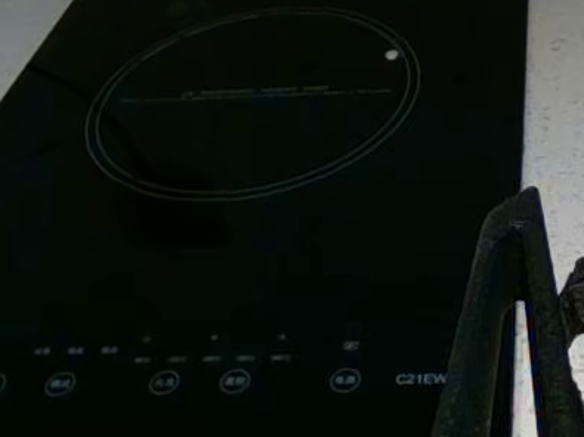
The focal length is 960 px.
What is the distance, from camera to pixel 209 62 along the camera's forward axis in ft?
1.968

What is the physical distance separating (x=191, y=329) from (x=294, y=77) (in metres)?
0.194

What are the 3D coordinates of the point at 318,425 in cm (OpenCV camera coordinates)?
(1.1, 8.1, 37.6)

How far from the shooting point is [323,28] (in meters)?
0.605

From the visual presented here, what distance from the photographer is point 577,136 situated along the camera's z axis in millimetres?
480

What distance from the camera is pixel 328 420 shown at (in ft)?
1.239

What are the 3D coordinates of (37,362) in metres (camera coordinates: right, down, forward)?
(-0.105, 0.062, 0.442)

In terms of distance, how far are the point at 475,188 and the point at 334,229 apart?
71 mm

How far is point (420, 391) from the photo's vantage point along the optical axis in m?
0.374

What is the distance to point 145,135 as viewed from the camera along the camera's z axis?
1.824 feet

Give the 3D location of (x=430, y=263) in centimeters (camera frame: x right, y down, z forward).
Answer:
(6.3, 2.0, 43.0)

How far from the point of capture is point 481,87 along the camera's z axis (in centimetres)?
52.6

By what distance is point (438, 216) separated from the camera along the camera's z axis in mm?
452

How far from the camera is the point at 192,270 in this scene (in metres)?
0.462

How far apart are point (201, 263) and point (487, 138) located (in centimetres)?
15.6
